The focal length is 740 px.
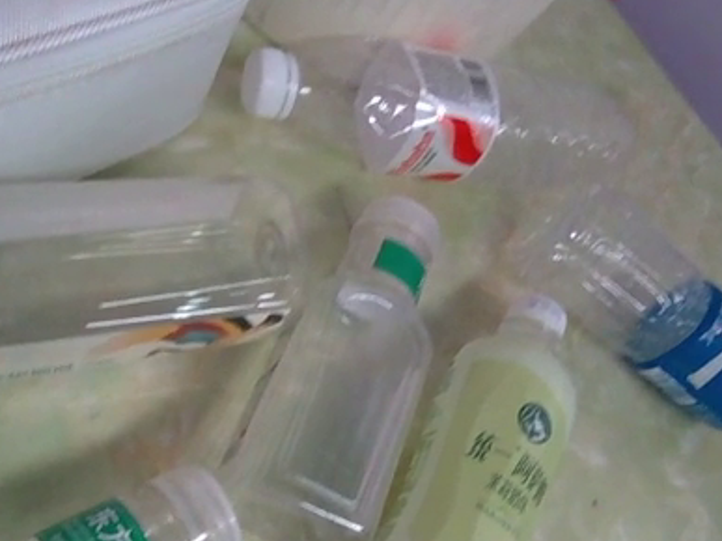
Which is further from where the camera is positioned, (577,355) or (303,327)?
(577,355)

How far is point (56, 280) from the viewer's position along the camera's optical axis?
0.298m

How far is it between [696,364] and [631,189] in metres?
0.164

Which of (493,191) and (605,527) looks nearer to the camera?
(605,527)

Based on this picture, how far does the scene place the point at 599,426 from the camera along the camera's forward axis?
400mm

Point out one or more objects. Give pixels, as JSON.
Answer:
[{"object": "green band", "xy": [400, 267]}]

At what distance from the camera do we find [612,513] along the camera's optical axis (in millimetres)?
376

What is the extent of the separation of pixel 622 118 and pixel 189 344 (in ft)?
0.964

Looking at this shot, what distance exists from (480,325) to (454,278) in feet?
0.095

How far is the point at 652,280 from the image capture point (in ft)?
1.280

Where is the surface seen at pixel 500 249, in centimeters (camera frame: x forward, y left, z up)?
(42.8, -8.1, 1.2)

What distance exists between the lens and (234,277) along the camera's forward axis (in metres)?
0.329

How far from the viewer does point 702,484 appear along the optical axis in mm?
417

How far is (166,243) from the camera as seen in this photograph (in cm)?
32.1

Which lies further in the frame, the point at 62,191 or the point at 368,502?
the point at 62,191

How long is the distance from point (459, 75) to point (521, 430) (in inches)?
7.18

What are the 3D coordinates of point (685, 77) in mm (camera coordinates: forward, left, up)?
(667, -290, 171)

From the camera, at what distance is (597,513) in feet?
1.219
